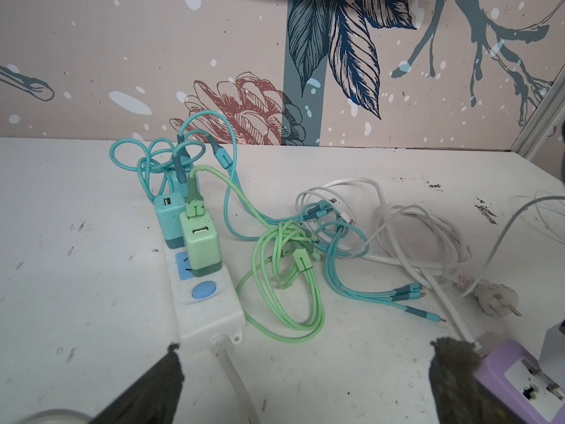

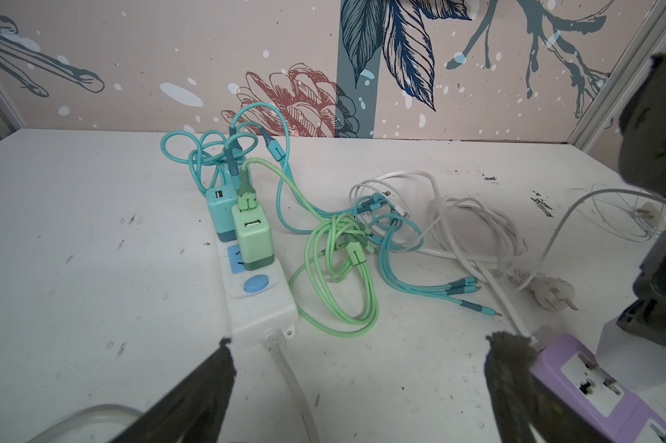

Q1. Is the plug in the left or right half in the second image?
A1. Right.

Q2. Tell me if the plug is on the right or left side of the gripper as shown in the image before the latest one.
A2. Right.

